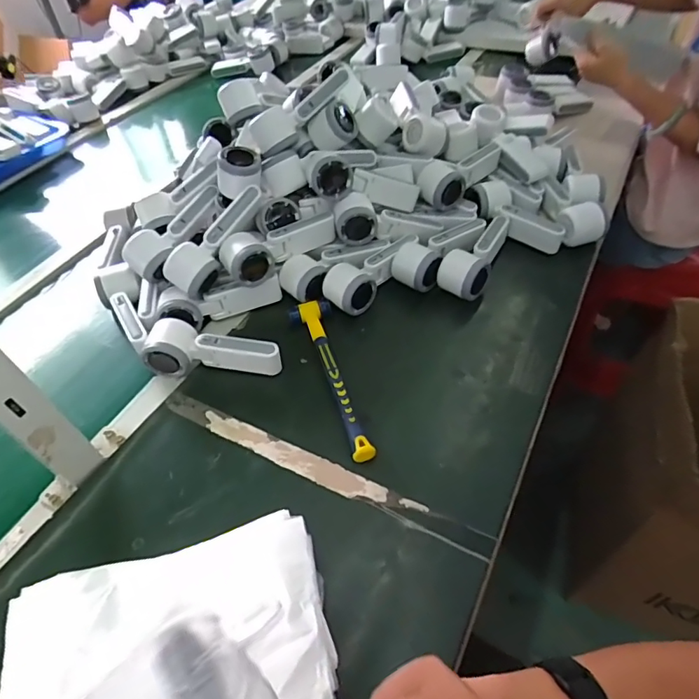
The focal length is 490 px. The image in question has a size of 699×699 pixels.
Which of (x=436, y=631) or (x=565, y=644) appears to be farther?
(x=565, y=644)

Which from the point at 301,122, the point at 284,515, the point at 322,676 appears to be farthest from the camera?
the point at 301,122

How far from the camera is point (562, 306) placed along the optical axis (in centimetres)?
65.0

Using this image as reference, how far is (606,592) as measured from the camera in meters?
1.011

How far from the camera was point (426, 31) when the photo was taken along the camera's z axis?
1.228 m

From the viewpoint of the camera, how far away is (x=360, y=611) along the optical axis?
431 millimetres

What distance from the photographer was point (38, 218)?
1.032 m

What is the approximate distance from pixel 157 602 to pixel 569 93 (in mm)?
1131

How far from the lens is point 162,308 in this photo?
2.093 feet

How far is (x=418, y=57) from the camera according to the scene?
120.1 cm

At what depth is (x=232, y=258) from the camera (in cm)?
62.7

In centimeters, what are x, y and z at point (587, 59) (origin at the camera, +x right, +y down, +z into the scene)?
(39.5, -48.2, 81.3)

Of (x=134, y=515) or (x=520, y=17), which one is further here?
(x=520, y=17)

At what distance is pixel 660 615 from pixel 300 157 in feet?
3.393

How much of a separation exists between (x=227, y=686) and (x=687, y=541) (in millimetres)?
749

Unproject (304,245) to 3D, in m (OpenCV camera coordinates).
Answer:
(-0.063, -0.145, 0.684)

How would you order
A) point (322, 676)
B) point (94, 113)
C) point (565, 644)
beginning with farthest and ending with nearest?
point (94, 113) > point (565, 644) > point (322, 676)

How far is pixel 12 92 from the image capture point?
3.754 feet

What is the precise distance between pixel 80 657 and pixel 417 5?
1.439m

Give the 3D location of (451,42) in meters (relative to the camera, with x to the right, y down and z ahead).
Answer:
(0.257, -0.774, 1.235)

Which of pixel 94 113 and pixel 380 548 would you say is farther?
pixel 94 113

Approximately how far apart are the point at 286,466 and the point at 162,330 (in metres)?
0.230

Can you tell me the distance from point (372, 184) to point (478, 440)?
39.1 centimetres
